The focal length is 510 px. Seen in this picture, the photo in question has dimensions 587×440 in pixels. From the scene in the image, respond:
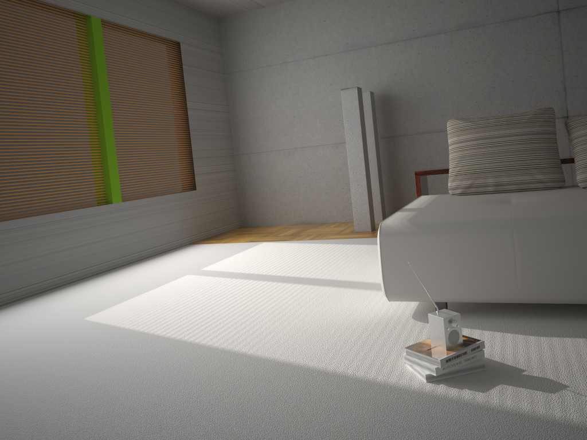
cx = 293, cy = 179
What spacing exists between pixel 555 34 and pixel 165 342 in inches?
216

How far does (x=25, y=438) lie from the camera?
6.06ft

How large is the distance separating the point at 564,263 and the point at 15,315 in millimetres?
3587

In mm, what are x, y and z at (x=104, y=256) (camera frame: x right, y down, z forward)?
(-1892, 774, 5060)

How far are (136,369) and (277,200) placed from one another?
504cm

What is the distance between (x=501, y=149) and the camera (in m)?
3.73

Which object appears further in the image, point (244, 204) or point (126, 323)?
point (244, 204)

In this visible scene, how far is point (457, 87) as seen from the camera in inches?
248

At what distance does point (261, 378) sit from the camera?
7.08 ft

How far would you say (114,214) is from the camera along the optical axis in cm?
525

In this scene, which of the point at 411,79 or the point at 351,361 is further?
the point at 411,79

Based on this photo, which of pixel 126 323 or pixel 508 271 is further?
pixel 126 323

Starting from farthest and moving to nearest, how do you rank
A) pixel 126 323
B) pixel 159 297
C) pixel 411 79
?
pixel 411 79
pixel 159 297
pixel 126 323

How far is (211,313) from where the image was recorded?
10.6 ft

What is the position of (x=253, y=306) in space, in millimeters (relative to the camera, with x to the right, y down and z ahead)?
(-261, 821, 3267)

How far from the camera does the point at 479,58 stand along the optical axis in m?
6.19

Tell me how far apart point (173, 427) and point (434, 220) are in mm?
1610

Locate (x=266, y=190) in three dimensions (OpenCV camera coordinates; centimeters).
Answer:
(-40, 16, 745)

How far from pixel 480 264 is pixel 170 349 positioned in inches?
64.8

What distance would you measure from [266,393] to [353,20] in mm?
5676

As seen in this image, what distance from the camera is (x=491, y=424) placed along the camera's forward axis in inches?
63.8

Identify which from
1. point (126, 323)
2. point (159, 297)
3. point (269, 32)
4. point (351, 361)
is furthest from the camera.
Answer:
point (269, 32)

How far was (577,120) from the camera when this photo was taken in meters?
3.74
